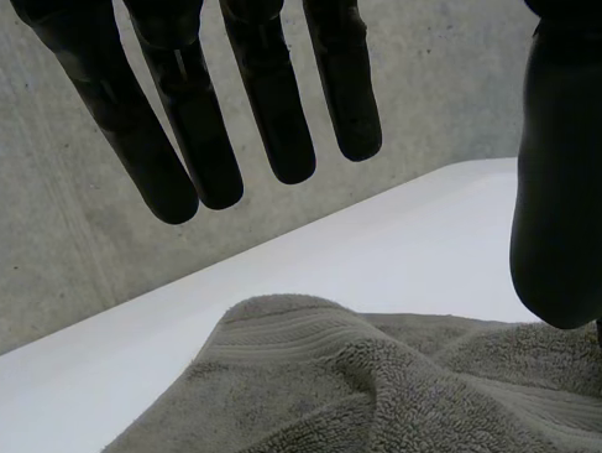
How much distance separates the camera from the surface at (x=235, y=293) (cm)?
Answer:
53.1
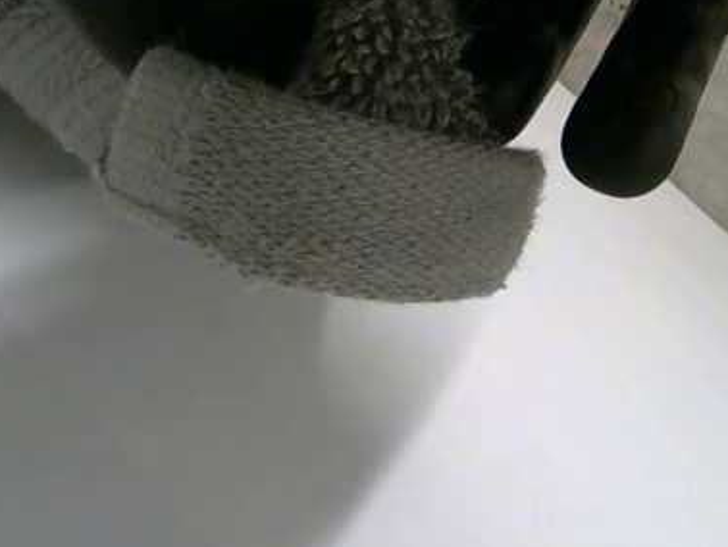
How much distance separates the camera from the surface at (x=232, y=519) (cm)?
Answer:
16.1
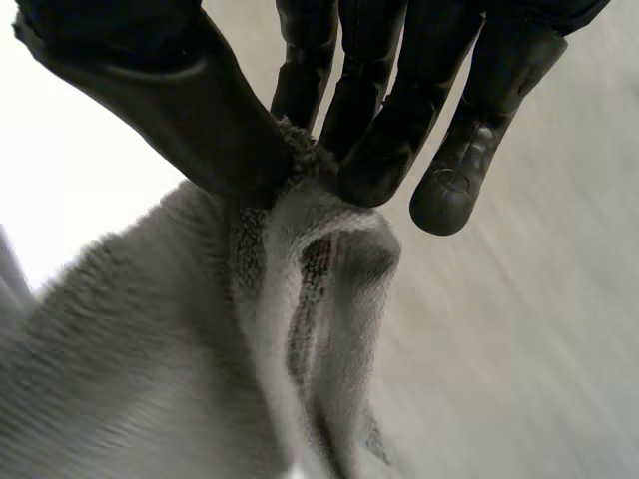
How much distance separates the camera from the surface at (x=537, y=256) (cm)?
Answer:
56.4
